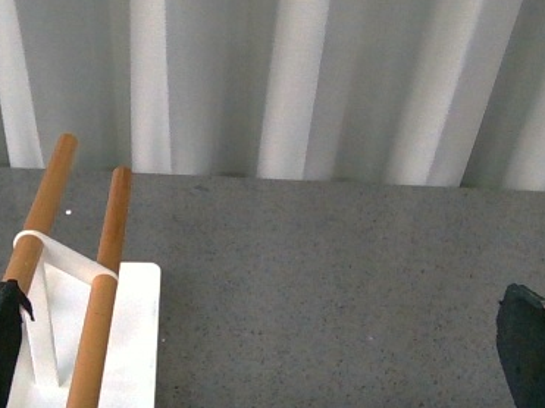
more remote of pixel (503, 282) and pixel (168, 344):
Pixel (503, 282)
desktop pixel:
(319, 336)
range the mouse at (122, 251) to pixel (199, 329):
Not in frame
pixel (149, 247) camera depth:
544 mm
